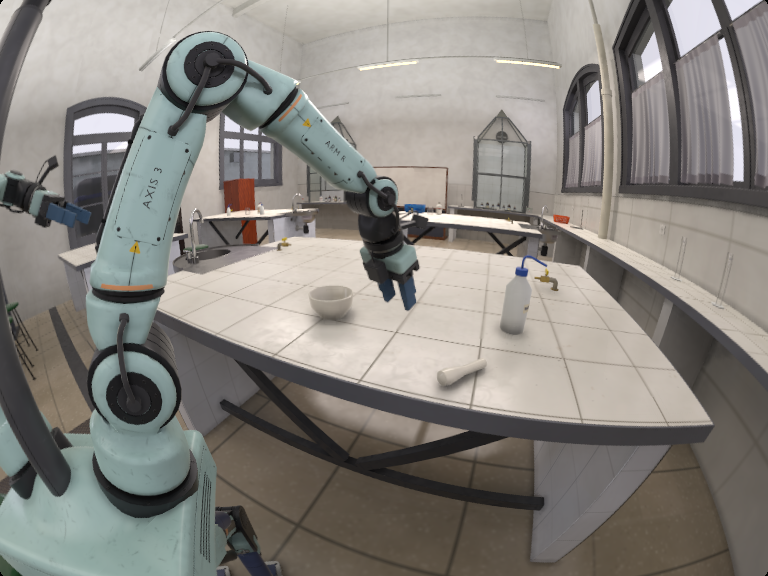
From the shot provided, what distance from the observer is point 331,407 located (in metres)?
1.539

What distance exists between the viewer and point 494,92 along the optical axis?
5.595m

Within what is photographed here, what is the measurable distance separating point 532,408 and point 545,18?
889.2cm

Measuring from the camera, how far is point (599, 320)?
2.349ft

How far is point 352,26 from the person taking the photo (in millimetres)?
5845

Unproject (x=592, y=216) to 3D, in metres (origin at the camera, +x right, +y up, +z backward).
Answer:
(3.082, 1.057, -3.391)

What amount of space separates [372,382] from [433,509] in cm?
88.7

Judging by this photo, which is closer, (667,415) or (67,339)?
(667,415)

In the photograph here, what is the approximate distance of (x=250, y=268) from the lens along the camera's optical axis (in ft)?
3.920

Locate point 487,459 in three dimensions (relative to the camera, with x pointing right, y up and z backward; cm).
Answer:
(50.2, -83.1, -116.3)

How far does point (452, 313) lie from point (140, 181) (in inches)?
29.35

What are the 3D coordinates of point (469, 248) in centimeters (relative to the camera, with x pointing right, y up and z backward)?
(182.8, 84.5, -593.6)

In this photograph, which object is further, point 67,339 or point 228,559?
point 67,339

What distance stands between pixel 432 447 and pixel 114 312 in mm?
938

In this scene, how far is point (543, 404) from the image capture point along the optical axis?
41.7 cm

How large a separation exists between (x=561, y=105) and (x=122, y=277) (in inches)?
290.97

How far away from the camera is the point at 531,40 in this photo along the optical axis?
4.678 m

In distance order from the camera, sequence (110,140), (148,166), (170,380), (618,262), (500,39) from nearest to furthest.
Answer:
(148,166) → (170,380) → (618,262) → (110,140) → (500,39)

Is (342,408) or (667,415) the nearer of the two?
(667,415)

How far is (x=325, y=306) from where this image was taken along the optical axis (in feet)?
2.293

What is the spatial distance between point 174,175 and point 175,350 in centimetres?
119.8

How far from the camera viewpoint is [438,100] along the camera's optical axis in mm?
6158

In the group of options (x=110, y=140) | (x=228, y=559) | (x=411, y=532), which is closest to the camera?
(x=228, y=559)
